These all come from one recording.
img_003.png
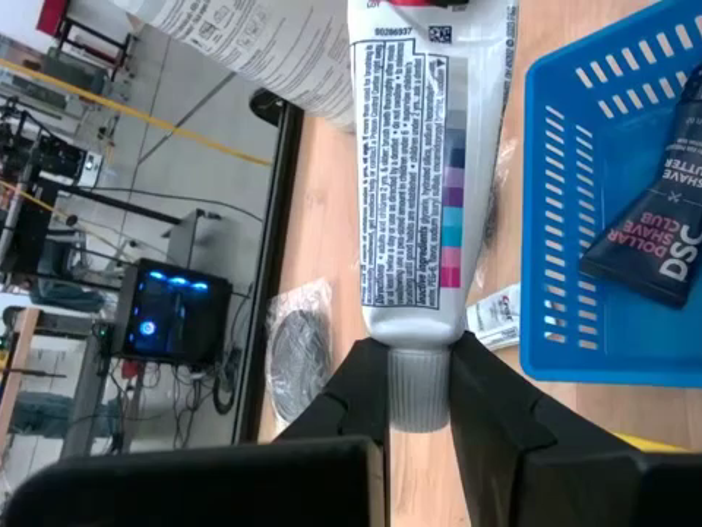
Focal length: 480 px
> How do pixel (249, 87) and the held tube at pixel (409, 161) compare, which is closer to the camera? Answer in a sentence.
Looking at pixel (249, 87) and the held tube at pixel (409, 161), the camera sits closer to the held tube at pixel (409, 161).
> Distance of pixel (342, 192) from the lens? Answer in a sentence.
The camera is separated from pixel (342, 192) by 1.4 feet.
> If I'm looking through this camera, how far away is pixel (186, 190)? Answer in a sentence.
Measured from the camera, pixel (186, 190) is 11.8 feet away.
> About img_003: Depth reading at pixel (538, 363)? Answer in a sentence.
Pixel (538, 363) appears at a camera distance of 0.6 feet.
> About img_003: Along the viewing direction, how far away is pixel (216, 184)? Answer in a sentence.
Looking through the camera, pixel (216, 184) is about 10.3 feet away.
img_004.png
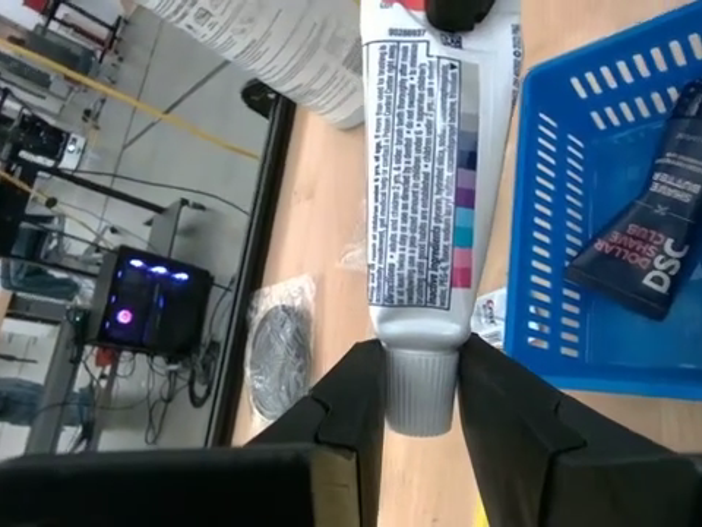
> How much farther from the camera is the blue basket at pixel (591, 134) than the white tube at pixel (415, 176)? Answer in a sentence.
Taking the white tube at pixel (415, 176) as the reference, the blue basket at pixel (591, 134) is farther away by 0.5 feet.
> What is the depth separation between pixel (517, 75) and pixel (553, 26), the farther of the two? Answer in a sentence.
Compared with pixel (517, 75), pixel (553, 26) is farther from the lens by 0.7 feet.
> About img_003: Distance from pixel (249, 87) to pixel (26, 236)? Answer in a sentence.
Pixel (26, 236) and pixel (249, 87) are 5.1 feet apart.
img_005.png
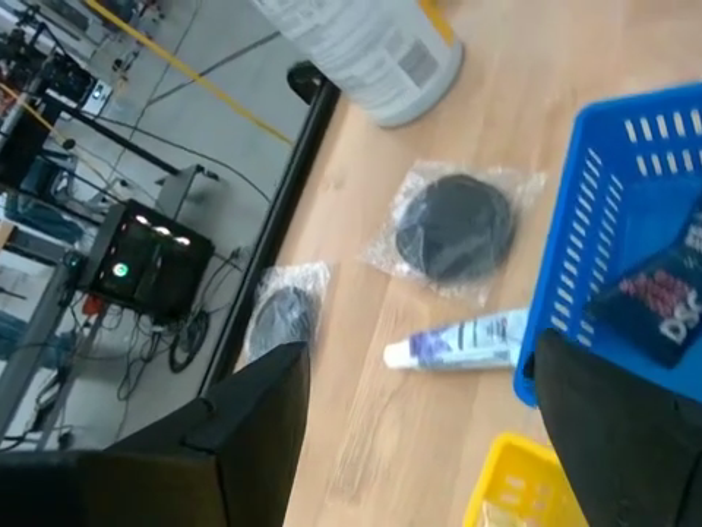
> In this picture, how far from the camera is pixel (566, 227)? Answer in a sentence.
The distance from the camera to pixel (566, 227) is 0.7 feet.
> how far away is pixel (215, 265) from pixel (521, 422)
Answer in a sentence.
In the real scene, pixel (521, 422) and pixel (215, 265) are separated by 7.7 feet, point to point.
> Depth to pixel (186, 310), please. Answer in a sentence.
Pixel (186, 310) sits 8.0 feet from the camera.
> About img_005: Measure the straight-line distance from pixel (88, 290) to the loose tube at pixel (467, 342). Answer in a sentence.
The direct distance between pixel (88, 290) and the loose tube at pixel (467, 342) works out to 7.5 feet.
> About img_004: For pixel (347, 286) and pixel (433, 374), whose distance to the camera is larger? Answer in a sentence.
Between pixel (433, 374) and pixel (347, 286), the one that lies farther from the camera is pixel (347, 286).
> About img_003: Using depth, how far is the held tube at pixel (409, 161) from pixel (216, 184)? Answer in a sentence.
Going straight from the held tube at pixel (409, 161) to pixel (216, 184) covers 10.5 feet.
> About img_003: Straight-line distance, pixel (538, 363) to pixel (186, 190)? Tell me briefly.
Straight-line distance, pixel (538, 363) to pixel (186, 190): 12.1 feet.
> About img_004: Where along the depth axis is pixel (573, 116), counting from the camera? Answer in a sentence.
Measured from the camera, pixel (573, 116) is 0.8 feet away.
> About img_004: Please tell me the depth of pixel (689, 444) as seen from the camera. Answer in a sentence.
Measured from the camera, pixel (689, 444) is 0.6 feet away.
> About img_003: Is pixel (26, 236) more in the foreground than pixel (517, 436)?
no
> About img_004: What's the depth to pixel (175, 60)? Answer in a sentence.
Along the camera's viewing axis, pixel (175, 60) is 14.5 feet out.
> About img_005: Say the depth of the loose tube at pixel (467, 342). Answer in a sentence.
The loose tube at pixel (467, 342) is at a depth of 0.9 feet.
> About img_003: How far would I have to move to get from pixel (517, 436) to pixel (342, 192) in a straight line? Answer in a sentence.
A string stretched from pixel (517, 436) to pixel (342, 192) would measure 1.2 feet.
